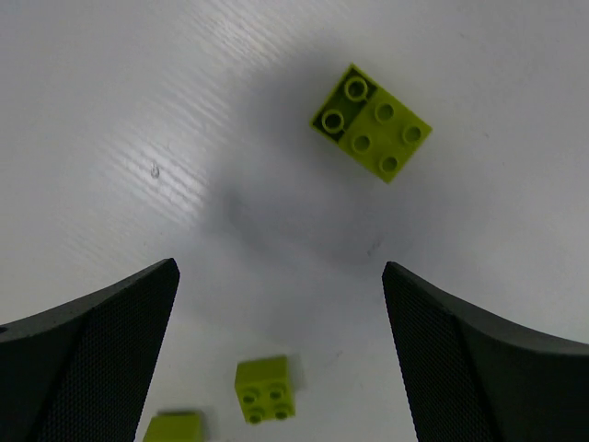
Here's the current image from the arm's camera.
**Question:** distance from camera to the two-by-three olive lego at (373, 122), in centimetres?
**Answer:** 14.9 cm.

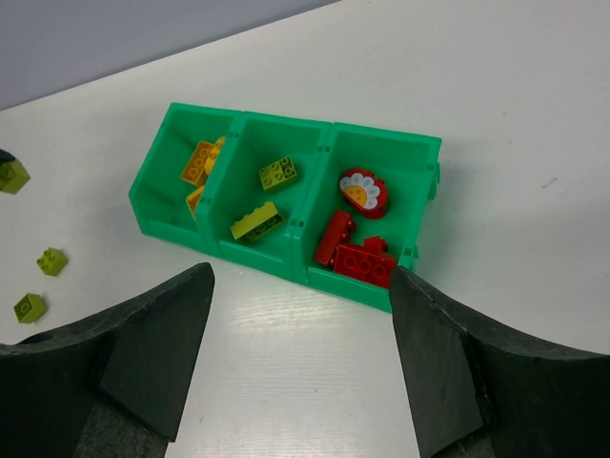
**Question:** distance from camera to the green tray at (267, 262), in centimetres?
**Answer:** 42.9 cm.

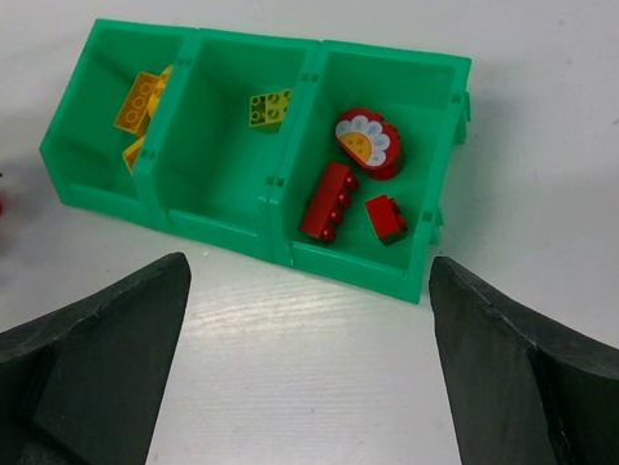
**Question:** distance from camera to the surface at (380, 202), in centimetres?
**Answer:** 39.8 cm.

